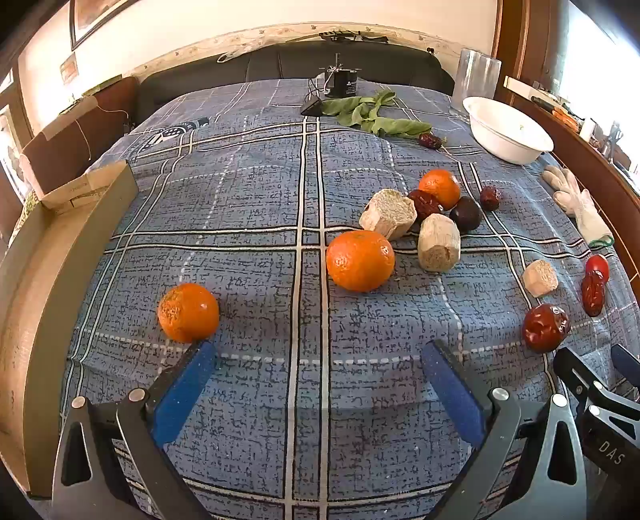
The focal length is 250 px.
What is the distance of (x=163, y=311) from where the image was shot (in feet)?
0.32

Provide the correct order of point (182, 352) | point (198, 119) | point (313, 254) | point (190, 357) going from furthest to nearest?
1. point (198, 119)
2. point (313, 254)
3. point (182, 352)
4. point (190, 357)

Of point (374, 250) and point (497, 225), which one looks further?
point (497, 225)

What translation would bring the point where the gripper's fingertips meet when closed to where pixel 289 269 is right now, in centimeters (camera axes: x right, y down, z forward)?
(-1.6, -3.5, 0.8)

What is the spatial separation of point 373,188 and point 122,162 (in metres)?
0.24

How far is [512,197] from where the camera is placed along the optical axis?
7.17 inches

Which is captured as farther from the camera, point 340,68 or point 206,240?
point 340,68

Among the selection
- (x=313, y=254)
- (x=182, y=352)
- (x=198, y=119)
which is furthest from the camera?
(x=198, y=119)

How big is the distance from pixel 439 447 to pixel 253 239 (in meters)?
0.16

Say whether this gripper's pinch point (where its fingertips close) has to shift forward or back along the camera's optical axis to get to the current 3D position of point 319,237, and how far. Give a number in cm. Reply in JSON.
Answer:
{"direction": "forward", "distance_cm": 2.2}

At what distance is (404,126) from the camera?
0.24 metres

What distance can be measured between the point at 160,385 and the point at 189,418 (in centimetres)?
3.8

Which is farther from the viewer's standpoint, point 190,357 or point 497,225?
point 497,225

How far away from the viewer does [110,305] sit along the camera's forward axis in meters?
0.12

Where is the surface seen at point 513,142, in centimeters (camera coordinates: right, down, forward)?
(23.7, -15.5, 19.9)

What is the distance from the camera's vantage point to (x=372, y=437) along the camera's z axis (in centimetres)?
8.6

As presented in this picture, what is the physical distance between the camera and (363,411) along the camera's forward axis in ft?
0.31

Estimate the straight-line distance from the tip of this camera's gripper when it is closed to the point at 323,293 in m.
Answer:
0.02

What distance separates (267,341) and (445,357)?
0.08m

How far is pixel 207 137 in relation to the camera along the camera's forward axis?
0.25 meters

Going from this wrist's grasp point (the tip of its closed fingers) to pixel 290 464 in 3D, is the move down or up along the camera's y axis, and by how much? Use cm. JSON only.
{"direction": "down", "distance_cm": 4.7}

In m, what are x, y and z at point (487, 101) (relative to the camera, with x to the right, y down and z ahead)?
(0.266, -0.267, 0.252)

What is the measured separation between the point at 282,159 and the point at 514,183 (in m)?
0.25

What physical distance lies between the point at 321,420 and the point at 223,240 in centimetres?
12.2

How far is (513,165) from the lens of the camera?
235 millimetres

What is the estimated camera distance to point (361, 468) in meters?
0.08

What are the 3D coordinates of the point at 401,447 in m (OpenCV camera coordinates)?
(0.036, 0.077, 0.082)
